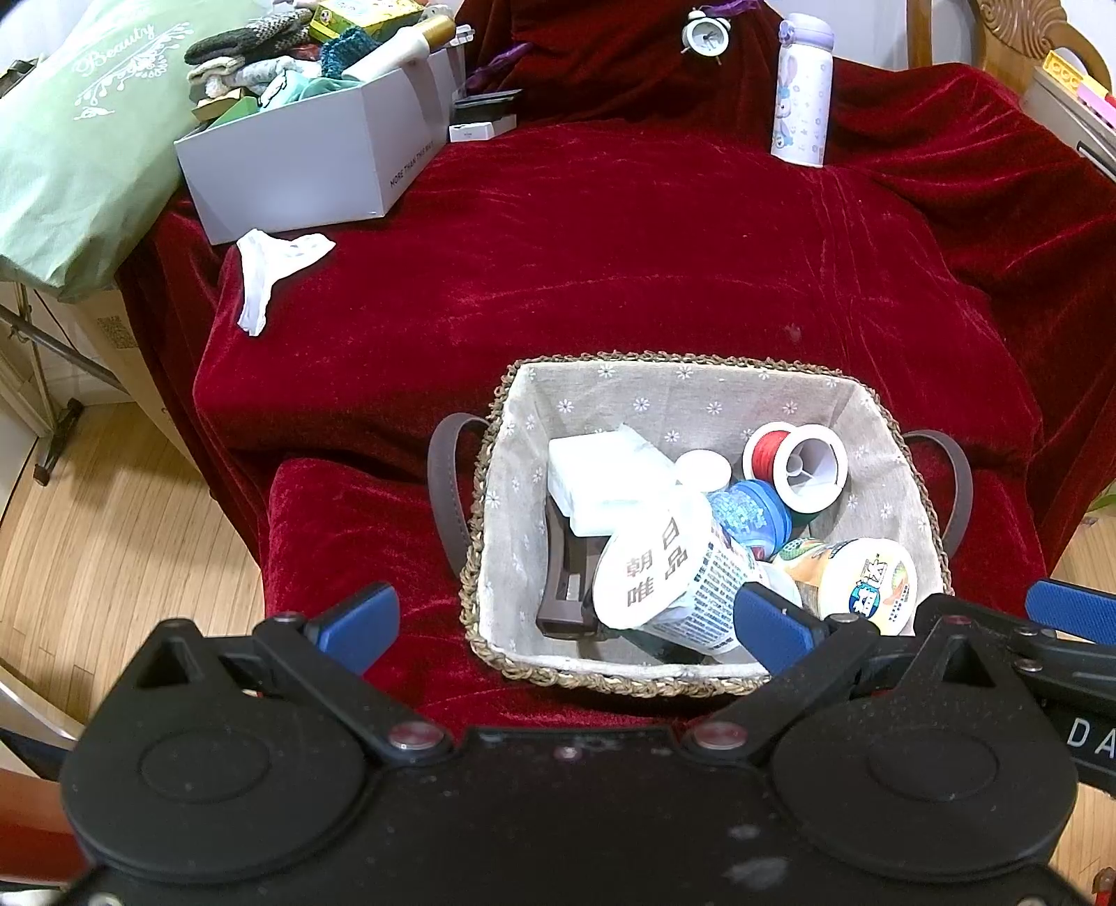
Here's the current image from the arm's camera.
- In this image, which is closer: the white packet at pixel (x=599, y=470) or the woven basket at pixel (x=487, y=529)?
[A] the white packet [B] the woven basket
- [B]
- The white cloth scrap at pixel (x=268, y=261) and the round-lidded tub at pixel (x=869, y=578): which is further from the camera?
[A] the round-lidded tub [B] the white cloth scrap
- [B]
- How far does the small alarm clock at pixel (x=705, y=31) lie from the point of view of this shot?
[A] 126 mm [B] 429 mm [C] 232 mm [D] 791 mm
- [B]
- Measure the width of the white packet at pixel (x=599, y=470) from the image.
[A] 127 mm [B] 61 mm [C] 29 mm [D] 264 mm
- [B]
- The blue jar at pixel (x=750, y=512) vs the white patterned bottle at pixel (x=801, y=91), which is nearer the lens?
[A] the blue jar [B] the white patterned bottle
- [A]
